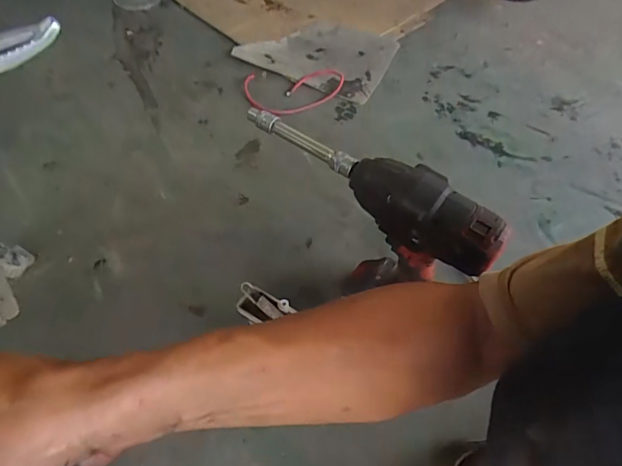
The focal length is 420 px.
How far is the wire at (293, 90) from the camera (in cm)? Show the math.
Opposite edges: (243, 88), (344, 83)
Real size ≈ 21.4 cm
Size in pixels = √((344 - 243)² + (88 - 83)²) = 101 px
Distance = focal length · real size / size in pixels = 420 · 21.4 / 101 = 89.0 cm
